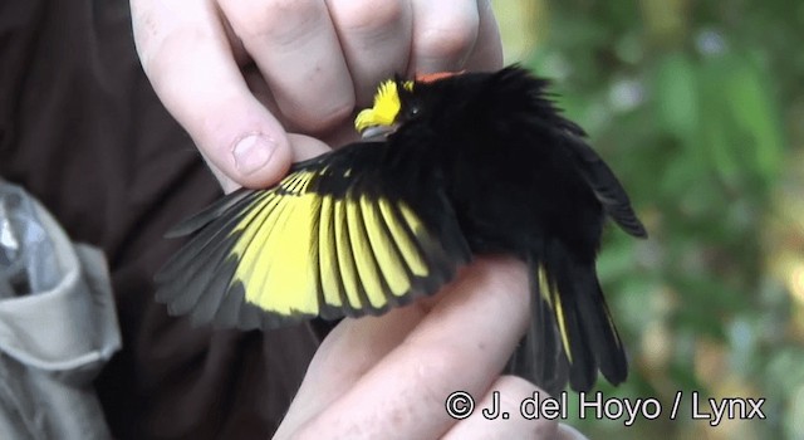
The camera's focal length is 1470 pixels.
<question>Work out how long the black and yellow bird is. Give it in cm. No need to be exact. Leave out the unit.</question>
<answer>12</answer>
